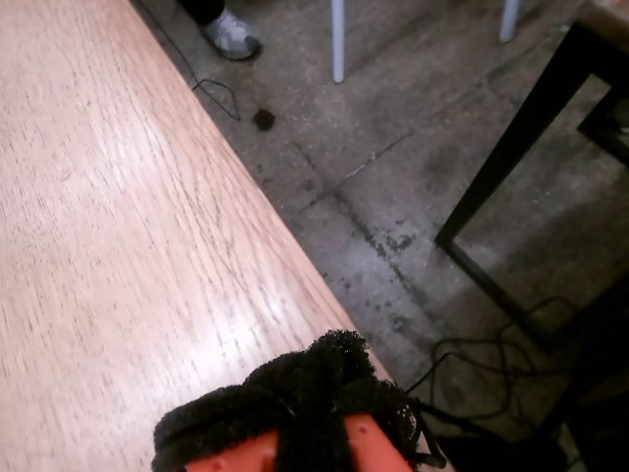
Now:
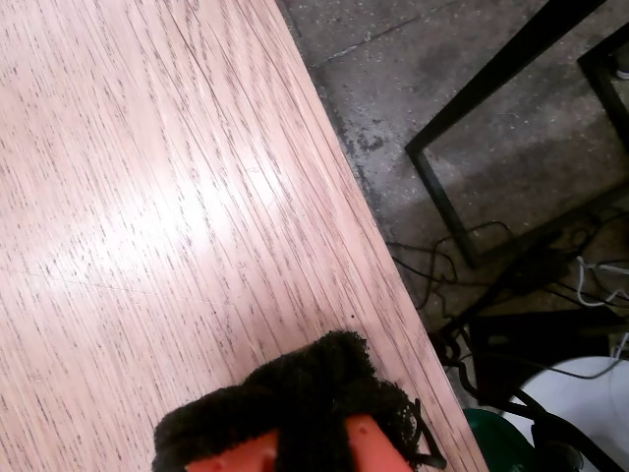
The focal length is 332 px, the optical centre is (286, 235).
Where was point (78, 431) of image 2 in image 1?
out of view
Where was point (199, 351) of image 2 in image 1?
out of view
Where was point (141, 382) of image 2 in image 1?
out of view
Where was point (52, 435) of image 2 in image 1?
out of view
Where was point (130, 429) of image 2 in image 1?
out of view
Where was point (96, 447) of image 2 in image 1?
out of view
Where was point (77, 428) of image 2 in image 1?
out of view
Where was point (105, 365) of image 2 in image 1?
out of view
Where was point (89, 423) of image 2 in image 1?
out of view
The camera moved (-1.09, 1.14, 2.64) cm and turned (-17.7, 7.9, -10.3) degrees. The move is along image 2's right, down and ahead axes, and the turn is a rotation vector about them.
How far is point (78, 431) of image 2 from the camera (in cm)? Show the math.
Match in image 1: out of view, so can't triangulate
Depth by eye ~ 9.3 cm
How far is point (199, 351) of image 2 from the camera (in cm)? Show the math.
Match in image 1: out of view, so can't triangulate
Depth by eye ~ 9.3 cm
